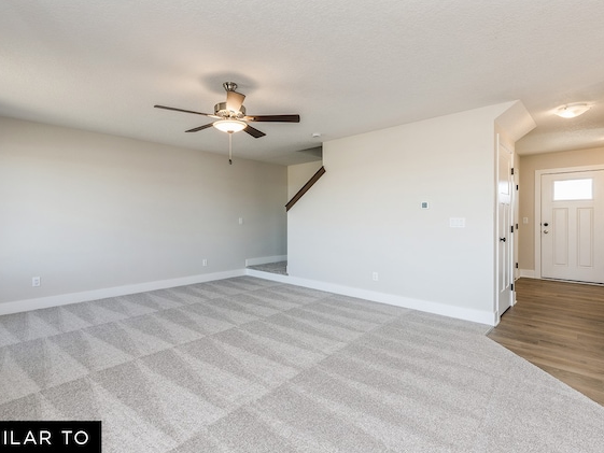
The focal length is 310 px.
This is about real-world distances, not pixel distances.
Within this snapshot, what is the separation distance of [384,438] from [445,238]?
2.77 metres

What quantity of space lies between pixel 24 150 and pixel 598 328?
726 cm

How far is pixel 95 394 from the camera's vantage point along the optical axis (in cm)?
212

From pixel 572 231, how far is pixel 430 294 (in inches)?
151

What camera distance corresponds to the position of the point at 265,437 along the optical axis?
5.71 ft

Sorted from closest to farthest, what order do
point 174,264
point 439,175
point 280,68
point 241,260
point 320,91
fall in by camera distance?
1. point 280,68
2. point 320,91
3. point 439,175
4. point 174,264
5. point 241,260

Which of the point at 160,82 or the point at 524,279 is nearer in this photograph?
the point at 160,82

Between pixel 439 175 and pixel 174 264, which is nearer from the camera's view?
pixel 439 175

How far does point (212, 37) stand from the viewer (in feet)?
7.06

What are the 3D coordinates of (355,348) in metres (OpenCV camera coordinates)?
(0.51, 1.16, 2.96)

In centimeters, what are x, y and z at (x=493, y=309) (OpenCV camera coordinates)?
(220, 95, 361)

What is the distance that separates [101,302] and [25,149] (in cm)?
229

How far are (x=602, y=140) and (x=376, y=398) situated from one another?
5.89 meters

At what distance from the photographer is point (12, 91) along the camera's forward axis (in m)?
3.06

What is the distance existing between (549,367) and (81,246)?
224 inches

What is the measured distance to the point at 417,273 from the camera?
4.18 m

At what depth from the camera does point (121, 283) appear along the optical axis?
16.0ft

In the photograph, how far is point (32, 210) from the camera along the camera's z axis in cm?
406

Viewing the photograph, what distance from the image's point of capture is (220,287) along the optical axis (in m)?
5.41

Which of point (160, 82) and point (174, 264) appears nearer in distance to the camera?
point (160, 82)

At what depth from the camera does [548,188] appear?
6.04m

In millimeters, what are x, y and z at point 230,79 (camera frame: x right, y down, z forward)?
(-652, -1351, 2813)

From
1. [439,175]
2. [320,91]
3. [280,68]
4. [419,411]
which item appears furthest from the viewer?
[439,175]
